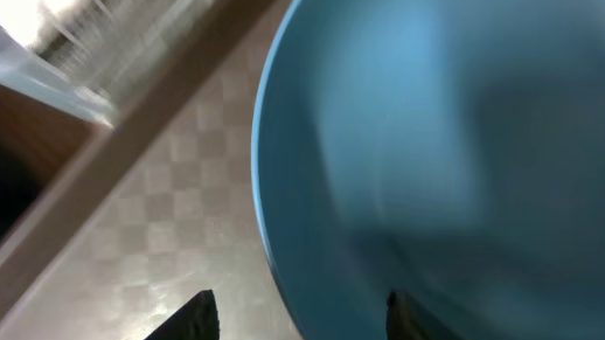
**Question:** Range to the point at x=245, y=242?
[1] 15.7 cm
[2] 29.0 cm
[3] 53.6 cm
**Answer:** 1

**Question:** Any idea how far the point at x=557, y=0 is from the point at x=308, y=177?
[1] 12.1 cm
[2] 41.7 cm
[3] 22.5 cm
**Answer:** 1

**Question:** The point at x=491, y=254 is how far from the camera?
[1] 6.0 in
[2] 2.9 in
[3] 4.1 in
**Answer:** 1

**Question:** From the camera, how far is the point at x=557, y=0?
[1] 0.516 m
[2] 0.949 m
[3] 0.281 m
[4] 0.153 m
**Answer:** 4

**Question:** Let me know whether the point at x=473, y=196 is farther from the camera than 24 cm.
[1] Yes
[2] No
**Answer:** 2

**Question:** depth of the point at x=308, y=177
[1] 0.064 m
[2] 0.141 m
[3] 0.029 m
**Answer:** 2

